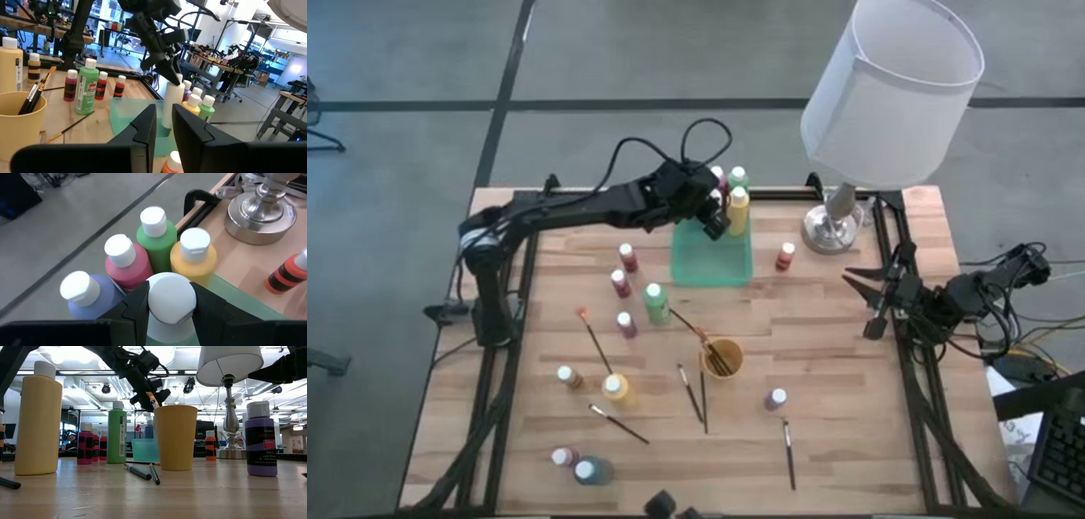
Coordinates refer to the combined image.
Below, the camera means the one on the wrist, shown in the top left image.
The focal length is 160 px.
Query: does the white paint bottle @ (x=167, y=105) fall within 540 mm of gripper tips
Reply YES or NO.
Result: YES
